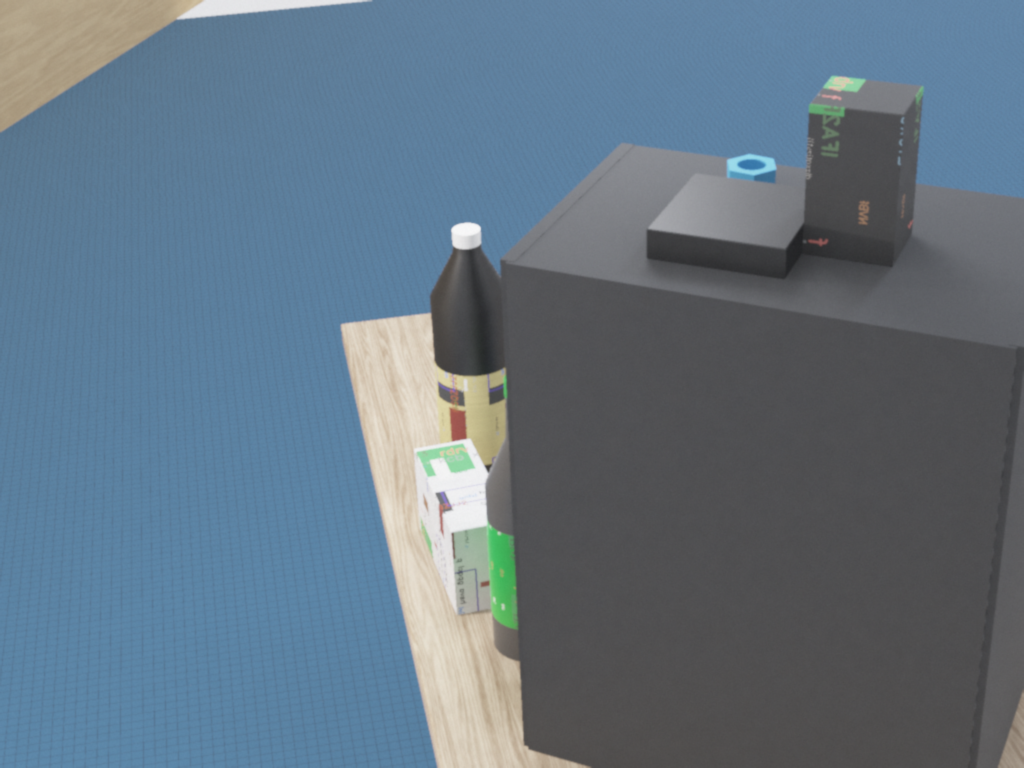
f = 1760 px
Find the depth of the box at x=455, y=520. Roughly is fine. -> 1.8 metres.
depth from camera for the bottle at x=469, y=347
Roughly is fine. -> 1.9 metres.
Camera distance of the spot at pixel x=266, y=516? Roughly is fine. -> 3.5 metres.
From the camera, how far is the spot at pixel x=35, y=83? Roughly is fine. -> 5.6 metres.
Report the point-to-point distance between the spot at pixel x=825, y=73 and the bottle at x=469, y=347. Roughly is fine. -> 3.9 metres.
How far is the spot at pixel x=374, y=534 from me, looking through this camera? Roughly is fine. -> 3.4 metres.
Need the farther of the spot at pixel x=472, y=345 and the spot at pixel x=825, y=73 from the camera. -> The spot at pixel x=825, y=73.
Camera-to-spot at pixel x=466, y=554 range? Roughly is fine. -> 1.8 metres.
